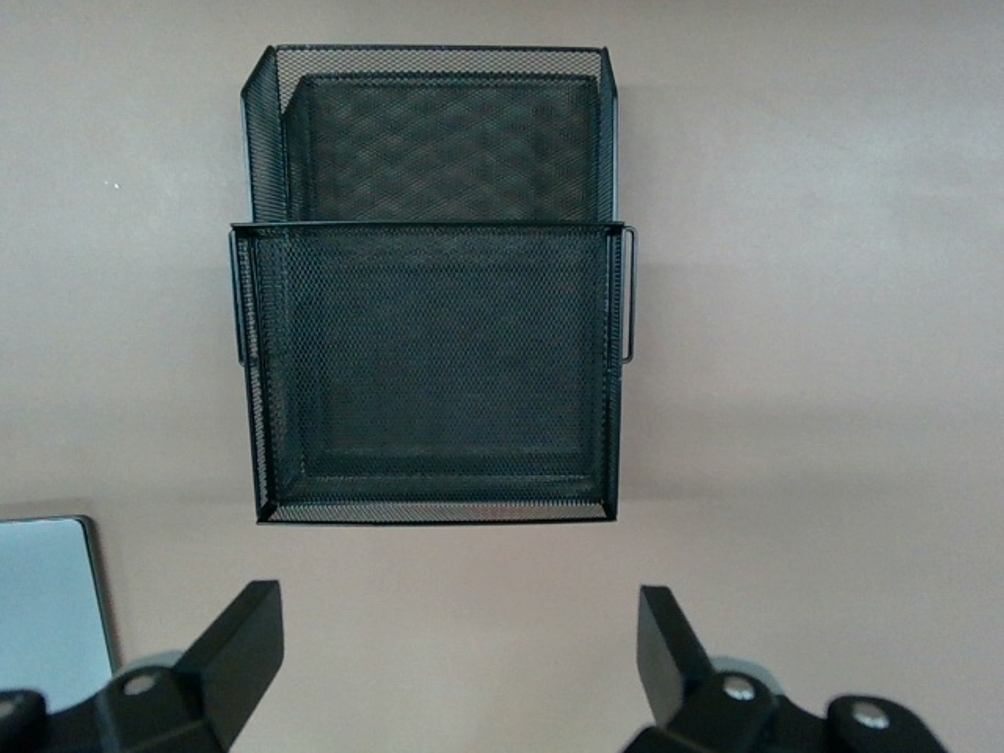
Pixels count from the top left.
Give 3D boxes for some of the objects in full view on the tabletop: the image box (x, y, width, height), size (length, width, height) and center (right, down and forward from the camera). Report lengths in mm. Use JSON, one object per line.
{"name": "black mesh metal basket", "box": [232, 223, 402, 299], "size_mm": [255, 205, 144], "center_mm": [-47, -9, 475]}

